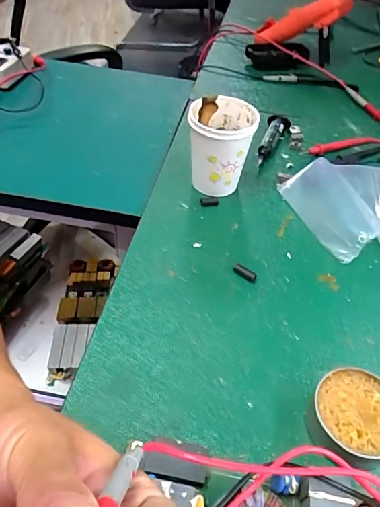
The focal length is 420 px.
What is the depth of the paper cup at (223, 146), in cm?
47.0
